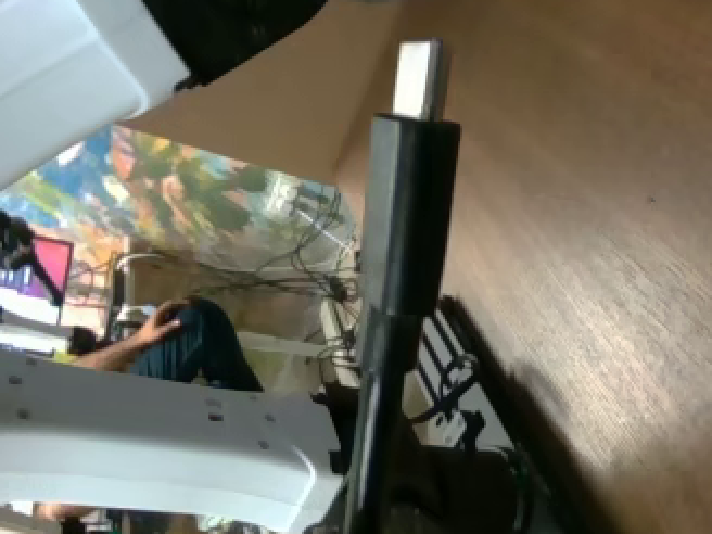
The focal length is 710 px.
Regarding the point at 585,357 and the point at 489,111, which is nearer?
the point at 585,357

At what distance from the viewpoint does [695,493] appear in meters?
0.36

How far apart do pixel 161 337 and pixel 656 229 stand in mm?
1722

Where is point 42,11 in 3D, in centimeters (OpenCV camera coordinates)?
(-9.2, -7.5, 21.2)

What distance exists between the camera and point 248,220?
2924 mm

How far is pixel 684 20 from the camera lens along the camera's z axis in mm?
437

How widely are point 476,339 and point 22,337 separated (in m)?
1.99

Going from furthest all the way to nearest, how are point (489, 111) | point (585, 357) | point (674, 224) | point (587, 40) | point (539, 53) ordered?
point (489, 111) → point (539, 53) → point (587, 40) → point (585, 357) → point (674, 224)

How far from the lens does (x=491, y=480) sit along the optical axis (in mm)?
430

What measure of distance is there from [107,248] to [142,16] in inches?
108.59

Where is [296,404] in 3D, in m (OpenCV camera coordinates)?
(-0.033, 0.077, 0.387)

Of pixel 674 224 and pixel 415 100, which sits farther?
pixel 674 224

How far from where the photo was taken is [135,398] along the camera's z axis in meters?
0.34

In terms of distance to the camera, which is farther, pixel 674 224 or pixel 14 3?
pixel 674 224

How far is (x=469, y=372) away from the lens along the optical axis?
1.696 ft

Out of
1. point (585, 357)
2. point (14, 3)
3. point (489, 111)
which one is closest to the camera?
point (14, 3)

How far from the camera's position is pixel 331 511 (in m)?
0.36

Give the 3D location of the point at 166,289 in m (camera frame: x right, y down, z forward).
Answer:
(-0.709, 0.088, 2.647)

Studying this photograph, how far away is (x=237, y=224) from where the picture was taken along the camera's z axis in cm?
291.9

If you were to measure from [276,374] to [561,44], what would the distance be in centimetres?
209.2

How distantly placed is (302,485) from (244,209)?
2.61 meters

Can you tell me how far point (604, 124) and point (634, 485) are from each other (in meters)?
0.24

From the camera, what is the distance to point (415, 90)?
0.264 feet
